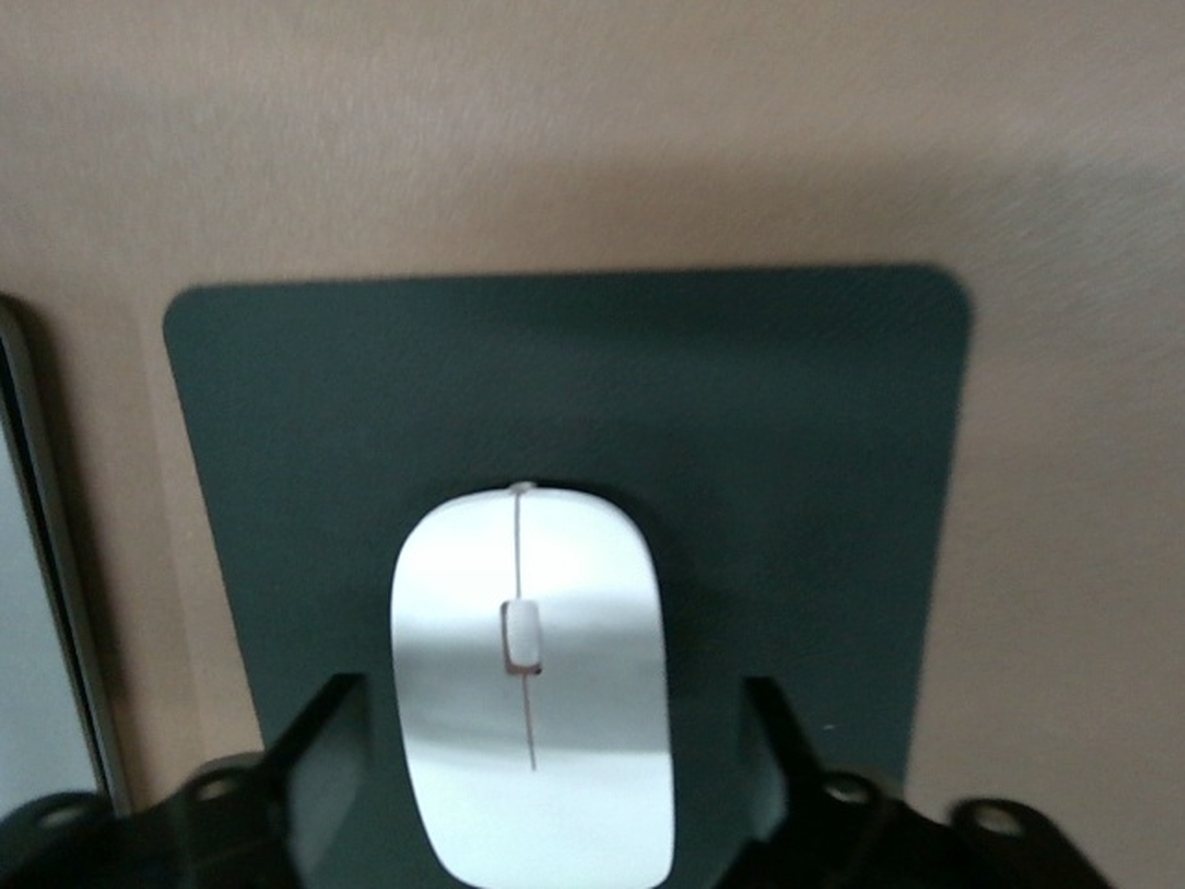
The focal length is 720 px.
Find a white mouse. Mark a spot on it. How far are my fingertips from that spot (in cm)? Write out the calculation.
Where the fingertips would meet: at (553, 723), depth: about 16.4 cm
White mouse: at (528, 649), depth: about 14.6 cm
Forward = object depth - fingertip depth = 14.6 - 16.4 = -1.8 cm
Right of the fingertips: about -0.4 cm
Down from the fingertips: about -2.2 cm
Straight-line distance = sqrt(forward^2 + right^2 + down^2) = sqrt((-1.8)^2 + (-0.4)^2 + (-2.2)^2) = 2.9 cm
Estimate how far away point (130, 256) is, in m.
0.144
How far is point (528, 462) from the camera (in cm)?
15.3
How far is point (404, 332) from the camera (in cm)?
14.5
